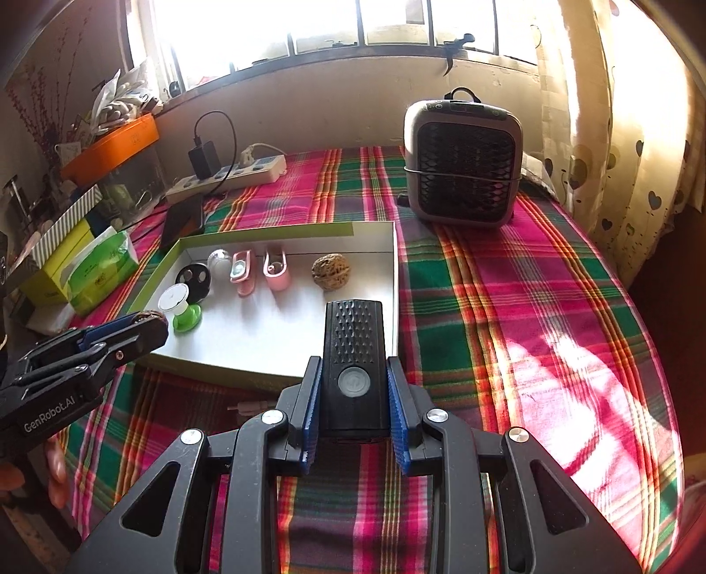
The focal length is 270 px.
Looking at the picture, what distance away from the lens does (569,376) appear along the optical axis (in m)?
0.146

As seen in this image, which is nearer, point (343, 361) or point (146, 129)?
point (343, 361)

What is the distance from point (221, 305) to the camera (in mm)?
231

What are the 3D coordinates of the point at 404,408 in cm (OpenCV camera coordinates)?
(1.7, 3.7, 8.2)

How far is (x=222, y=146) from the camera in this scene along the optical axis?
0.505 metres

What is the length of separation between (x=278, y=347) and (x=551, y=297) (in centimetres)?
23.7

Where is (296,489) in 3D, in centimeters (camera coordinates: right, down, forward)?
(-3.2, 11.3, 12.8)

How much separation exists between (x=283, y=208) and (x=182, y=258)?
143mm

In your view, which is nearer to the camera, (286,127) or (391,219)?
(391,219)

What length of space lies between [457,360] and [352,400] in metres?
0.103

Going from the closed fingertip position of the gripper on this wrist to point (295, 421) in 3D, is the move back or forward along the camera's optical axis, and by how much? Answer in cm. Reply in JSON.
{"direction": "back", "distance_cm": 5.3}

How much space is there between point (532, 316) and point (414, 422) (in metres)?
0.172

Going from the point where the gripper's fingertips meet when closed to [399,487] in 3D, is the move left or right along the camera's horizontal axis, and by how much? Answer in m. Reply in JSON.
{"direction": "right", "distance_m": 0.026}

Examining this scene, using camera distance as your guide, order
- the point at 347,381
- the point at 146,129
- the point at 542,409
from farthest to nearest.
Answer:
the point at 146,129 > the point at 542,409 > the point at 347,381

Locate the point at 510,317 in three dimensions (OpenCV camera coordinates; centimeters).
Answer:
(12.7, 1.7, 19.0)

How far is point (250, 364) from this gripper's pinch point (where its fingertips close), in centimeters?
9.7

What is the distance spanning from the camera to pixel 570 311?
0.183 metres

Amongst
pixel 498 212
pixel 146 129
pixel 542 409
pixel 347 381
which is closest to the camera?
pixel 347 381

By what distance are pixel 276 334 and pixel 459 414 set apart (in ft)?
0.474

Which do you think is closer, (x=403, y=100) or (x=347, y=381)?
(x=347, y=381)

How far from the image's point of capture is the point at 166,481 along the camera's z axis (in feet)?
0.157

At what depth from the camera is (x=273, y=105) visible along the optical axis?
448 millimetres

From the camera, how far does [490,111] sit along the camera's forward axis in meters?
0.177

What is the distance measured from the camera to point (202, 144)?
39.0 cm

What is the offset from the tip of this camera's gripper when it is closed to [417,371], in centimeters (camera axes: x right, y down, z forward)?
(4.3, 1.3, 4.2)

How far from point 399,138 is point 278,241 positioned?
1.316 feet

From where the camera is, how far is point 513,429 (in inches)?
2.59
